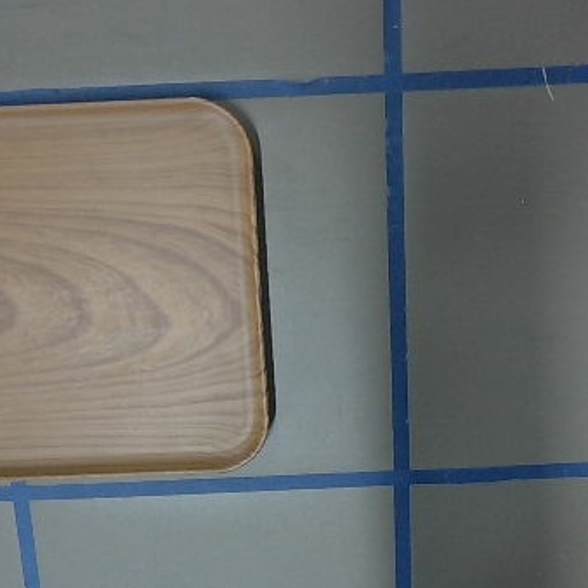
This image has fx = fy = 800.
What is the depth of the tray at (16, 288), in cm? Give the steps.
Physical size ~ 22.4 cm
Opposite edges: (6, 109), (21, 478)
Size in the image = sqrt((21 - 6)**2 + (478 - 109)**2) = 369 px
Depth = focal length * physical size / size in the image = 800 * 22.4 / 369 = 48.6 cm
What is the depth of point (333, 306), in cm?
48.0
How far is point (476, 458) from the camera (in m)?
0.502
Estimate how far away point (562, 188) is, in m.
0.465
